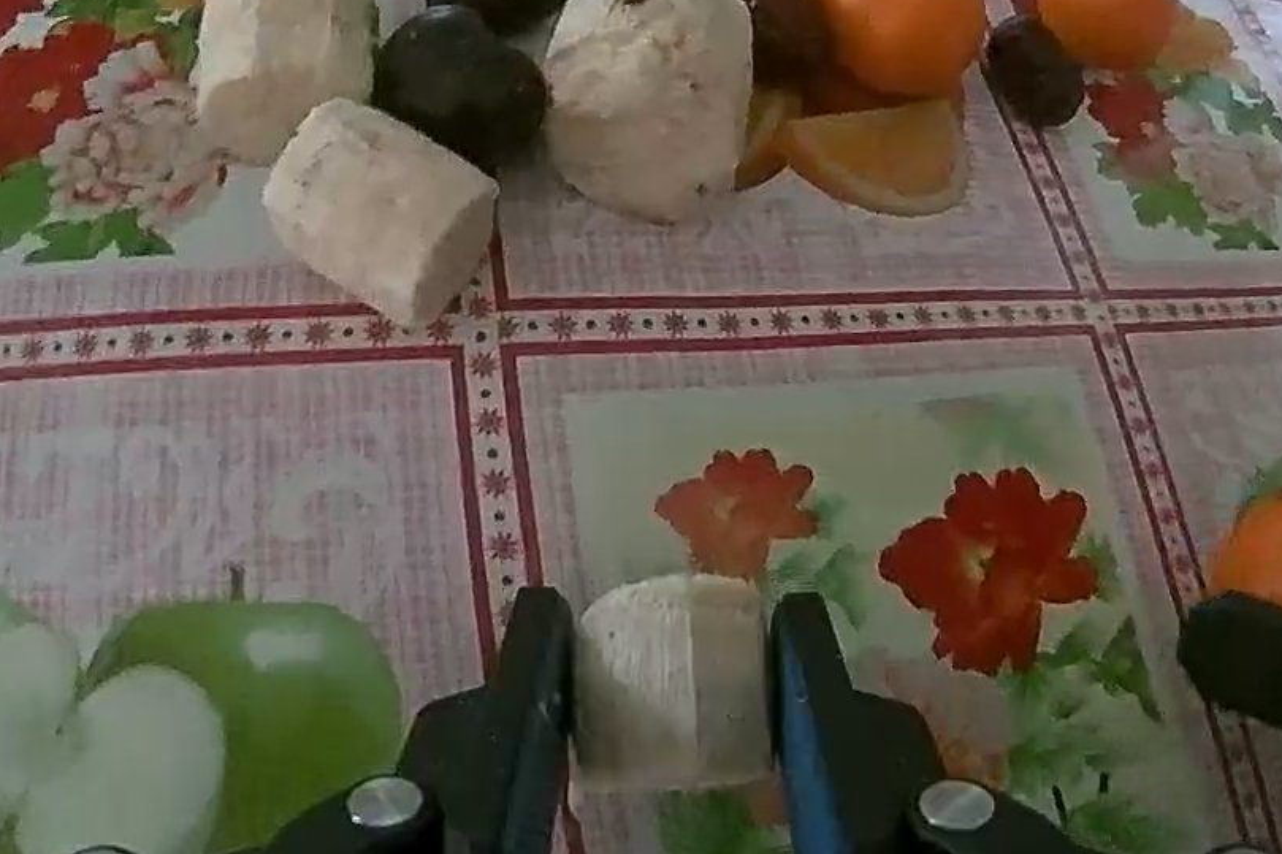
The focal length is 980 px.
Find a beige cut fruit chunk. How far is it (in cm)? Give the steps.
Position in the image: (385, 214)
Opposite edges: (334, 283), (425, 136)
Span in the image = √((425 − 334)² + (283 − 136)²) = 173 px
Physical span ≈ 2.4 cm
Distance = focal length × physical span / span in the image = 980 × 2.4 / 173 = 13.6 cm
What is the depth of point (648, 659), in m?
0.104
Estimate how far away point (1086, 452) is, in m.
0.165
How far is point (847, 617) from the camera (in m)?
0.139
